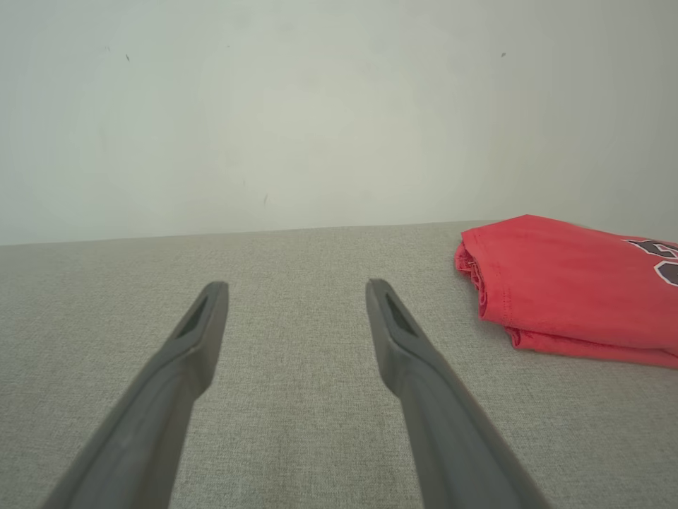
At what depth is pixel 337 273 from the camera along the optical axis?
34.9cm

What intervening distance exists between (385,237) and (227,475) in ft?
1.04

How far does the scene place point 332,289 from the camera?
1.055 ft

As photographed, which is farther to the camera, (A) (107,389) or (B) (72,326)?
(B) (72,326)

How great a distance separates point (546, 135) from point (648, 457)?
51.8cm

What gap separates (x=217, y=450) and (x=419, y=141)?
20.89 inches

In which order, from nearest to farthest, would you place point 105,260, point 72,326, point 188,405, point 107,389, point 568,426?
1. point 188,405
2. point 568,426
3. point 107,389
4. point 72,326
5. point 105,260

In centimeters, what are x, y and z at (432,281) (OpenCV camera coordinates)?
(8.7, 2.5, 33.2)

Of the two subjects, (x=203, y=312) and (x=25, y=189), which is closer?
(x=203, y=312)

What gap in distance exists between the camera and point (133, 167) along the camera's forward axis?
1.955 feet

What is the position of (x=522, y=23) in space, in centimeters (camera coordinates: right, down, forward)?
(25.5, -32.2, 51.9)

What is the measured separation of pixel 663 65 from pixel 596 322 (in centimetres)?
52.8

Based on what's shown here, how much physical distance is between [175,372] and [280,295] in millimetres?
242

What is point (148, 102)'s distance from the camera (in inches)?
21.88

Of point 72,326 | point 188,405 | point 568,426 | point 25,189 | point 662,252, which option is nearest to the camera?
point 188,405

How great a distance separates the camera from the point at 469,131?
22.66 inches

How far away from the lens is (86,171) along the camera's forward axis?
599 mm

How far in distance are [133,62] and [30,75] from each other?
0.19 m

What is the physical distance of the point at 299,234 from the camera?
1.499 feet

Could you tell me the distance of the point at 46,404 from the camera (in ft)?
0.69

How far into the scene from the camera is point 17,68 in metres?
0.53

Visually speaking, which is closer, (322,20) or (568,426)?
(568,426)

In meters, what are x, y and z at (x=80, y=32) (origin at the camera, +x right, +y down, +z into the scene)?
(-0.401, -0.347, 0.517)
